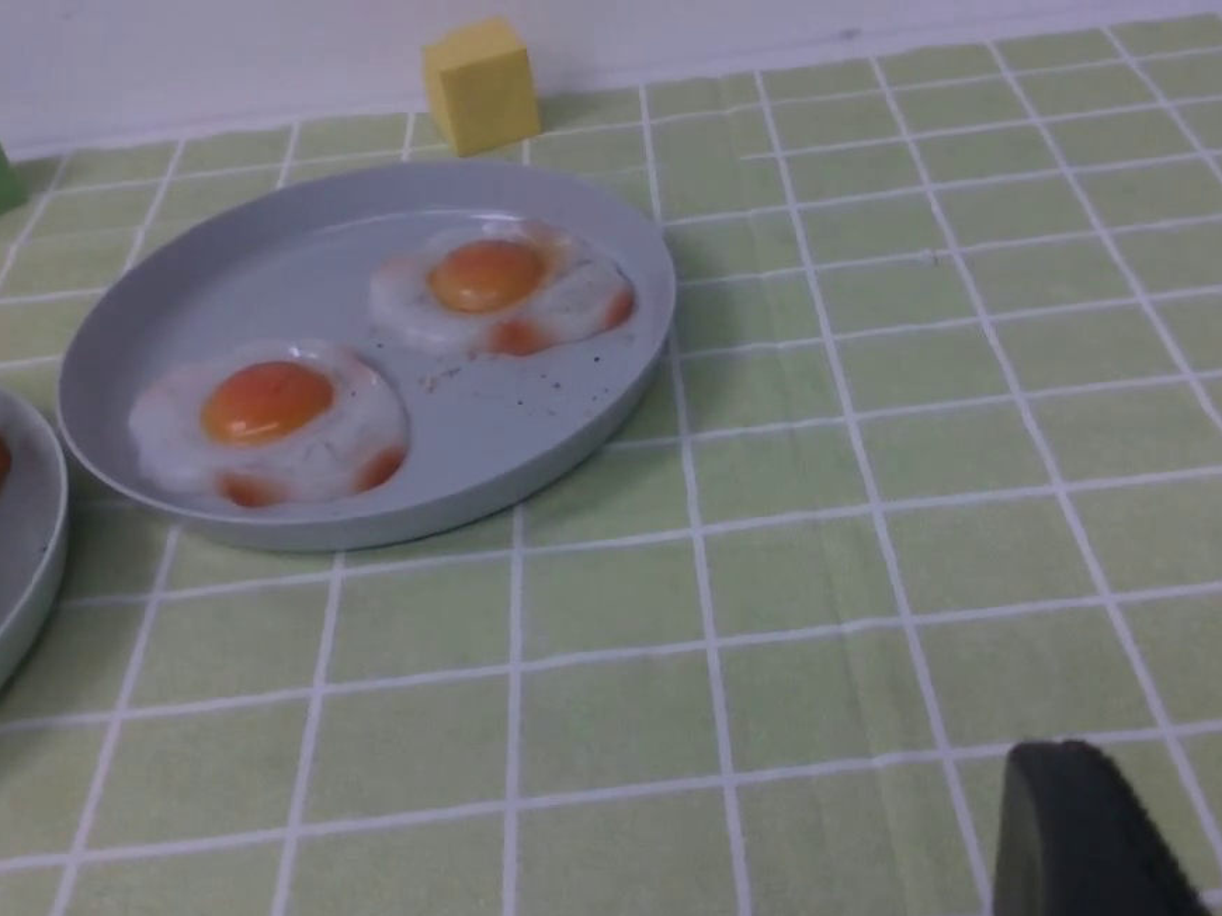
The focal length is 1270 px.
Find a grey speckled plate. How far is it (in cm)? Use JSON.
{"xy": [261, 276], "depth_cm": 44.2}
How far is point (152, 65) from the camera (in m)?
0.531
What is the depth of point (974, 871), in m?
0.258
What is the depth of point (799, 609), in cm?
31.3
